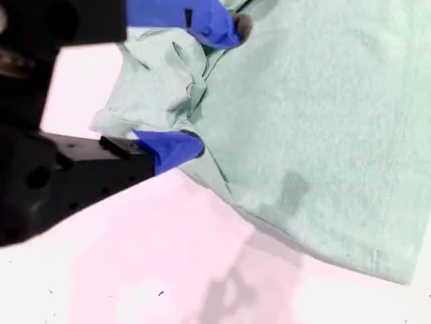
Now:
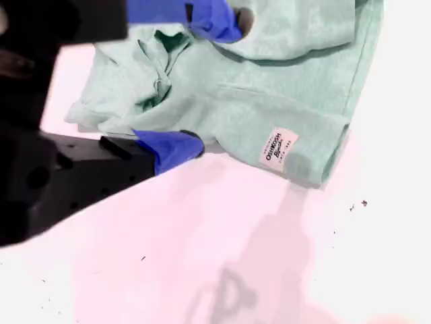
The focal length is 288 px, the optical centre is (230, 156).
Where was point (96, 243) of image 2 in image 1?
[114, 252]
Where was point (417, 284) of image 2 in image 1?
out of view
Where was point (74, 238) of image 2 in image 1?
[90, 242]
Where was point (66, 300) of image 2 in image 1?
[72, 308]
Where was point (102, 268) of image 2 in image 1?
[116, 282]
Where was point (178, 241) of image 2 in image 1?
[208, 270]
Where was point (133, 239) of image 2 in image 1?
[155, 257]
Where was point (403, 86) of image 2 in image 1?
out of view
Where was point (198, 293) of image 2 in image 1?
out of view
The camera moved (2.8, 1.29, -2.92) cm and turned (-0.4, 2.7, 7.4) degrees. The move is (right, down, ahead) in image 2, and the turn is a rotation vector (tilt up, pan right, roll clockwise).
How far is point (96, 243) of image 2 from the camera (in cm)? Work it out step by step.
Same point in image 1: (114, 252)
Lens distortion: too large to triangulate
Depth ≈ 29.5 cm
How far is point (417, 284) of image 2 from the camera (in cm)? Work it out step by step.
Same point in image 1: out of view, so can't triangulate
Depth ≈ 14.1 cm
